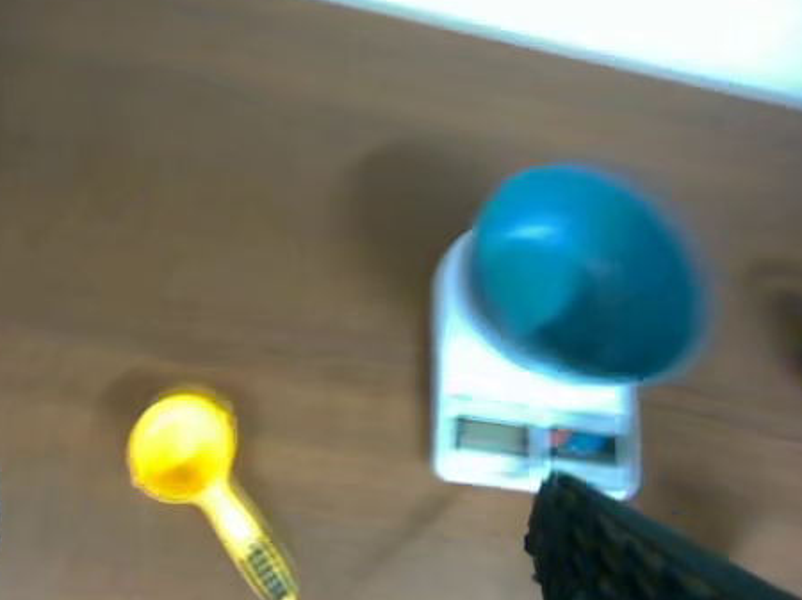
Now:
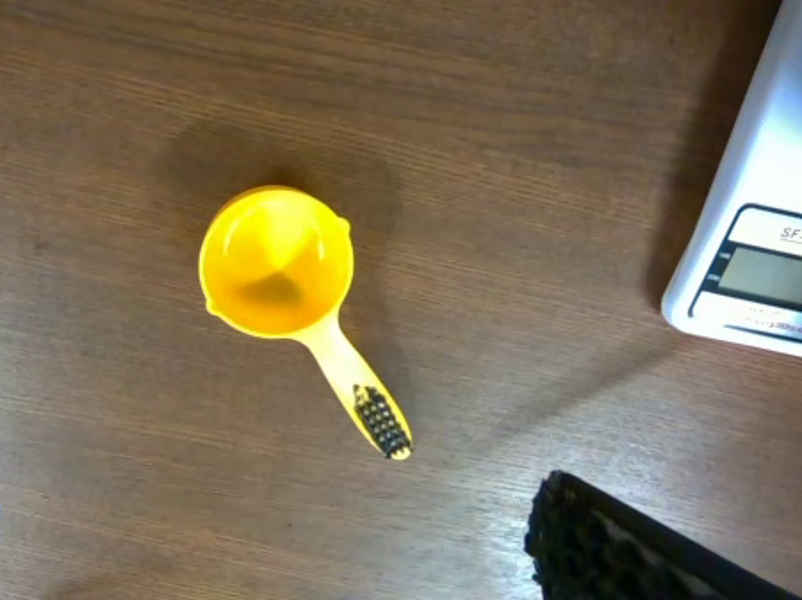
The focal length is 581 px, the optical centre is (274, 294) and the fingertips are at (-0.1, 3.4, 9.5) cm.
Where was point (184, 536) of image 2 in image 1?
out of view
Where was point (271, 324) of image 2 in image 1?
[177, 491]
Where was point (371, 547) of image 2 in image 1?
out of view
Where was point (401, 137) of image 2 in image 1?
[256, 374]
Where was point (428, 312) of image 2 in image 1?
[289, 483]
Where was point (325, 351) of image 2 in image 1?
[218, 506]
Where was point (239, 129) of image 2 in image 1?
[155, 372]
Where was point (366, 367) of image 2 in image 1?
[251, 521]
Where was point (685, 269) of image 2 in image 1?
[435, 436]
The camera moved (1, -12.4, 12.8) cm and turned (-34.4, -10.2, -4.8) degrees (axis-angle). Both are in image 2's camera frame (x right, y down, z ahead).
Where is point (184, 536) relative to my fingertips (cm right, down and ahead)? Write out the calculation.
In image 1: out of view, so can't triangulate
Depth by eye ≈ 30.6 cm
Right of the camera = (x - centre x) × depth / focal length = (184 - 274) × 30.6 / 581 = -4.7 cm
Down from the camera = (y - centre y) × depth / focal length = (536 - 294) × 30.6 / 581 = 12.7 cm
Offset = (right, down, depth) - fingertips = (-4.7, 12.7, 30.6) - (-0.1, 3.4, 9.5) = (-4.6, 9.3, 21.1) cm
Would the fingertips close on that exact spot? no
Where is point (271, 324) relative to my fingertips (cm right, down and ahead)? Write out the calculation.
In image 1: (177, 491)
Lens distortion: small
Without the rotation = (177, 491) rotated by (34.4, 10.2, 4.8) degrees = (284, 126)
Parallax in y = 126 - 324 = -198 px
Pixels from centre = 126 - 294 = -168 px
Depth = (focal length × move down - pixels from centre × move ahead) / parallax = (581 × (-12.4) - (-168) × 12.8) / (-198) = (-7204.4 - (-2150.4)) / (-198) = -5054 / (-198) = 25.5 cm
Right of the camera = (x - centre x) × depth / focal length = (271 - 274) × 25.5 / 581 = -0.1 cm
Down from the camera = (y - centre y) × depth / focal length = (324 - 294) × 25.5 / 581 = 1.3 cm
Offset = (right, down, depth) - fingertips = (-0.1, 1.3, 25.5) - (-0.1, 3.4, 9.5) = (0.0, -2.1, 16.0) cm
Would the fingertips close on that exact spot? no
